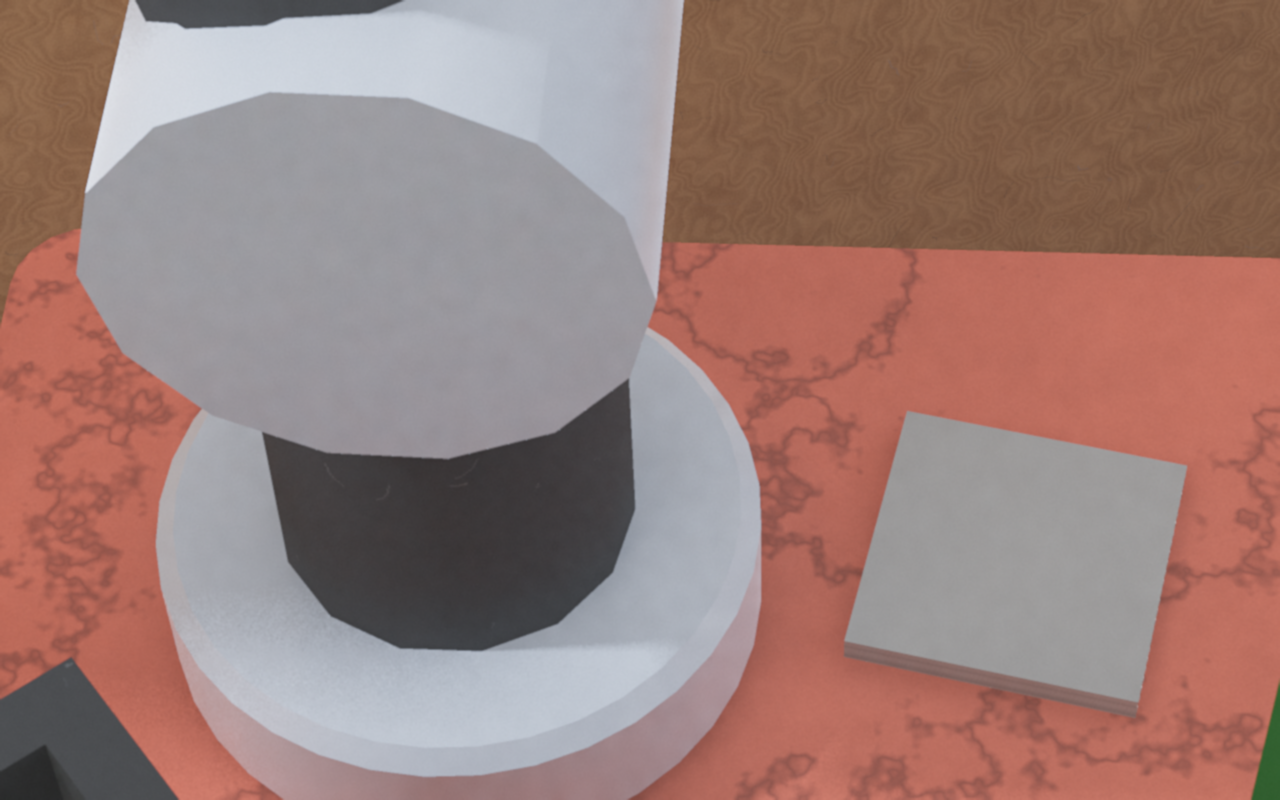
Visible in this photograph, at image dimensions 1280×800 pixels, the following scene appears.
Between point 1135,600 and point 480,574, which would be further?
point 1135,600

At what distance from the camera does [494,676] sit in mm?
637

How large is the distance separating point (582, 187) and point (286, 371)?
0.236ft

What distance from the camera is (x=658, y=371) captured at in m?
0.68

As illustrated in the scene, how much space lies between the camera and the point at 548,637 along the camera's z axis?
0.64 meters

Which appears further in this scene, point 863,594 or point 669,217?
point 669,217

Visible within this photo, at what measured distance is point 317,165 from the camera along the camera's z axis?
50.4cm

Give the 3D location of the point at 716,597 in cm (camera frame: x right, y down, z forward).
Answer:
(1.5, 3.9, 64.7)

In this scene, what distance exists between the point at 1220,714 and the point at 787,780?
90mm

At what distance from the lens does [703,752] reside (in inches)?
26.21

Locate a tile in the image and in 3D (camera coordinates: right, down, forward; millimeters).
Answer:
[1017,563], at (79, 34, 684)

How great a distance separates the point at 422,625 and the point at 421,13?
0.17 m

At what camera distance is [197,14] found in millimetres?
505

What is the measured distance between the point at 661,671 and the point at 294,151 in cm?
17.3

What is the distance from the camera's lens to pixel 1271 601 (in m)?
0.68

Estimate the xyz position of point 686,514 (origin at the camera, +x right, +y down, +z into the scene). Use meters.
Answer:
(0.009, 0.023, 0.659)

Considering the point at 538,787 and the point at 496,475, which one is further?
the point at 538,787

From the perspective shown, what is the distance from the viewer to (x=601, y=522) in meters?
0.63
